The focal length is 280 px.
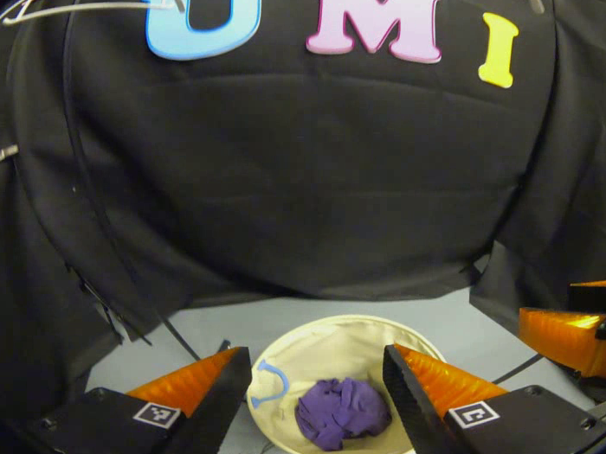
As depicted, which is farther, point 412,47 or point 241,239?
point 241,239

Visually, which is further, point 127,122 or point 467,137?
point 467,137

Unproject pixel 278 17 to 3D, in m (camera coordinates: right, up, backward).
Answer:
(-0.060, 0.501, -0.422)

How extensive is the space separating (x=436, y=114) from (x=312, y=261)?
1.938ft

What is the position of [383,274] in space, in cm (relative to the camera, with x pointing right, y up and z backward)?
(27.5, -18.8, -91.5)

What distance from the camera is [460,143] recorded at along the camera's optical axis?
0.63 meters

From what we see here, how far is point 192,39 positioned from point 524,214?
119.2 cm

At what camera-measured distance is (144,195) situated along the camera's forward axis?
673mm

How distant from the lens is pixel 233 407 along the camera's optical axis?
11.2cm

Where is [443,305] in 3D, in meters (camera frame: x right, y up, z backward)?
(0.588, -0.382, -1.016)

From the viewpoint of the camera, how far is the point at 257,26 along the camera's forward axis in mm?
429

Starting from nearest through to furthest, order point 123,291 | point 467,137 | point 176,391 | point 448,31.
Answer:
1. point 176,391
2. point 448,31
3. point 467,137
4. point 123,291

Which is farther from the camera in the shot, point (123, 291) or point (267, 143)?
point (123, 291)

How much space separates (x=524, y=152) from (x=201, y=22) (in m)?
1.02

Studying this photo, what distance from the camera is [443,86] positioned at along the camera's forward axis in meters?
0.53

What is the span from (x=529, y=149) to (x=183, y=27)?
42.19 inches

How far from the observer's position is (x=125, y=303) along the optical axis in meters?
0.86

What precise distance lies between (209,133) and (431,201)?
62.7 centimetres

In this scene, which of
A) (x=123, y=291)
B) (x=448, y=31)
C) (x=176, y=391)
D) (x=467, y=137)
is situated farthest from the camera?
(x=123, y=291)

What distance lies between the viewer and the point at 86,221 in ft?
2.26

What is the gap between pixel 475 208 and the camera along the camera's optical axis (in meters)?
0.79

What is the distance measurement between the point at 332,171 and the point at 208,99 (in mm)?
349

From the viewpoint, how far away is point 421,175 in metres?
0.68
